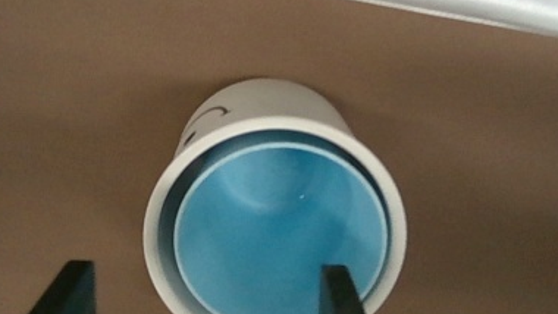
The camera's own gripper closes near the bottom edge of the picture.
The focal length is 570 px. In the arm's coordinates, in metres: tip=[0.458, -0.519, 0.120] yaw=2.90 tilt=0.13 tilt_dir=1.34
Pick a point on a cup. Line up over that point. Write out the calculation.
Cup: at (269, 194)
Spot straight below the gripper: (221, 165)
Error right in the image ≈ 0.023 m
Error up in the image ≈ -0.015 m
Image right, in the arm's axes = (cos(yaw), sin(yaw)) = (cos(2.90), sin(2.90)) = (-0.971, 0.239)
Image up, in the arm's axes = (-sin(yaw), cos(yaw)) = (-0.239, -0.971)
Move = error right * image right + error up * image up = 0.023 * (-0.971, 0.239) + (-0.015) * (-0.239, -0.971) = (-0.019, 0.020) m
Goal = tip + move = (0.458, -0.519) + (-0.019, 0.020) = (0.439, -0.499) m
Length of the move = sqrt((-0.019)^2 + 0.020^2) = 0.028 m
Lined up before the move (within 0.02 m)? 0.028 >= 0.02, so no
